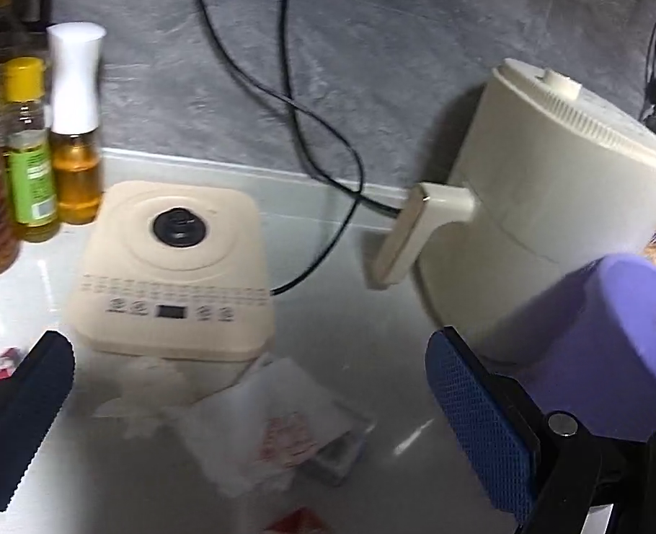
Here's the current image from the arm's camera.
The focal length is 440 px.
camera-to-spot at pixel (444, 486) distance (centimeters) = 31.9
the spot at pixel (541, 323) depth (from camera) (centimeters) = 38.5
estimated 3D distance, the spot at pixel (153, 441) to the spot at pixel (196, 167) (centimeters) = 30.9
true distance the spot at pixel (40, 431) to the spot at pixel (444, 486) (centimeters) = 32.0
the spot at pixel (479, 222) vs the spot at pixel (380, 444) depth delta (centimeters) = 5.8
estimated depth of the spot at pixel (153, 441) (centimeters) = 28.2
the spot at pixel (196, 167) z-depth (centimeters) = 47.5
